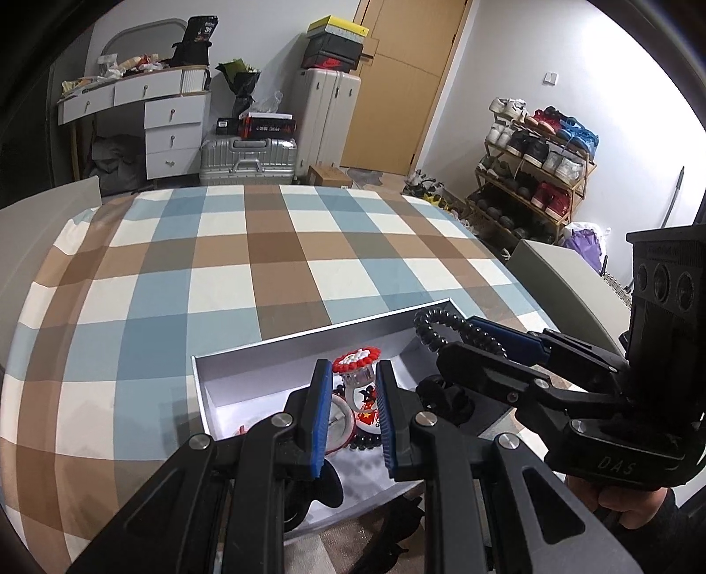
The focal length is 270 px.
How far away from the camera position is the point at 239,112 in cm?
125.6

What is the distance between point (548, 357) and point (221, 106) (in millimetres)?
1951

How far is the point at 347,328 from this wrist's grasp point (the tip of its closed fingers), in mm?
36

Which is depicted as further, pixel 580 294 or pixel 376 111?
pixel 376 111

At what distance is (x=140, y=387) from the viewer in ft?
0.48

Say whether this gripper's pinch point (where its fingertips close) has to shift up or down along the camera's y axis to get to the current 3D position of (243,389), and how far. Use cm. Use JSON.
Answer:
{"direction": "down", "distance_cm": 2.0}

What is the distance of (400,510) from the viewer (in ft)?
0.43

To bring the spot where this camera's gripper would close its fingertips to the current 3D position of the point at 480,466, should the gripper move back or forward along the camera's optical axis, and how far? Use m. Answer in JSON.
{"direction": "back", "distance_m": 0.068}

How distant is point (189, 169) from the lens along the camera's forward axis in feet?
3.82

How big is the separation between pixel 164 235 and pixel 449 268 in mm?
385

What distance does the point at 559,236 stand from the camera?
43.38 inches

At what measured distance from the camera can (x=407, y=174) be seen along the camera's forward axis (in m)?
2.26

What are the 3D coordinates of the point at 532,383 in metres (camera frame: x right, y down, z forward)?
(0.072, 0.033, 0.088)

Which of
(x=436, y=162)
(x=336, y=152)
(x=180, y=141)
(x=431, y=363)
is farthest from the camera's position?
(x=436, y=162)

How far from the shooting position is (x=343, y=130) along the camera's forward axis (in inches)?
52.35

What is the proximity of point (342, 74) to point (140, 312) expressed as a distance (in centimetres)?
149.9

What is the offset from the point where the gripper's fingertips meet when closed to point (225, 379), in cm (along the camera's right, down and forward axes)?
(-7.3, 0.9, 0.8)

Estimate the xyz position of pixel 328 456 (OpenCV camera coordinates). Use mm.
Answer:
(-16, 99, 154)

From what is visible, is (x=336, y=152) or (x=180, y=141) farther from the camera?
(x=336, y=152)

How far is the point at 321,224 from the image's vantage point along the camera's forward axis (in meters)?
0.37

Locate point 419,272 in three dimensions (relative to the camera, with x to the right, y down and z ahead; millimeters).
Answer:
(85, -38, 338)

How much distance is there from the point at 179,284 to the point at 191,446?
21.3 centimetres

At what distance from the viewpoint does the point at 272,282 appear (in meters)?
0.26

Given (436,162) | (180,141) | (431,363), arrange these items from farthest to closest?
(436,162), (180,141), (431,363)

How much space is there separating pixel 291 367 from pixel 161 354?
11.2 centimetres

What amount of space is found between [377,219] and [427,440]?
1.281ft
